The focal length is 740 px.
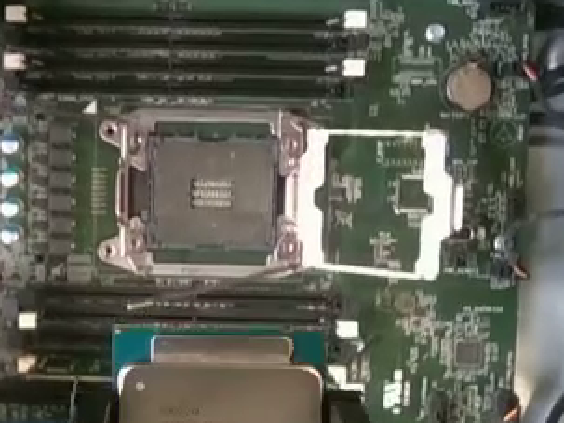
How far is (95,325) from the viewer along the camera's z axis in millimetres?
331

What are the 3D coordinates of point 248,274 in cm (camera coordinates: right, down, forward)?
(-1.6, 2.9, 34.4)

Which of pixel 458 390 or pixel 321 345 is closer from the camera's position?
pixel 321 345

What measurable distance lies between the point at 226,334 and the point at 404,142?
206 millimetres

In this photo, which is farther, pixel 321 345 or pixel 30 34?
pixel 30 34

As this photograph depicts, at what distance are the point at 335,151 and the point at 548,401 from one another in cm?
16.4

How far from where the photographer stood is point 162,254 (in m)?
0.337

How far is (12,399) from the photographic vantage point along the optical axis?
33.1 cm

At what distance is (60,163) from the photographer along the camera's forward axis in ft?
1.058

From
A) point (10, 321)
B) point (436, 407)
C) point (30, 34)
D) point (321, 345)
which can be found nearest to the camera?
point (321, 345)

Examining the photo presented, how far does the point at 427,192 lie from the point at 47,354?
0.181m

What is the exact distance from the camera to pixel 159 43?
1.065 feet

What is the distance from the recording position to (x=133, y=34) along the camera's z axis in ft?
1.062

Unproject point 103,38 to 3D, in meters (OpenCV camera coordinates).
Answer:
(-0.080, -0.078, 0.321)

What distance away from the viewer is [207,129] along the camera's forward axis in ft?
1.097

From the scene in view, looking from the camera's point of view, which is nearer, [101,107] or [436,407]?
[101,107]

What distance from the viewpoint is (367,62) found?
1.113 ft

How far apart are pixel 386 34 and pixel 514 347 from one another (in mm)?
158

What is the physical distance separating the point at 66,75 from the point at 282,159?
0.105m

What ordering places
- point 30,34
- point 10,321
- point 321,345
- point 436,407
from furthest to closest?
point 436,407, point 10,321, point 30,34, point 321,345

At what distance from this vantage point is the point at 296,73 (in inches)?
13.23

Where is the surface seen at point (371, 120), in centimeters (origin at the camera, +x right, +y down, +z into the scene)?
(3.9, -4.2, 34.5)

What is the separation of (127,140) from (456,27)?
15.7cm
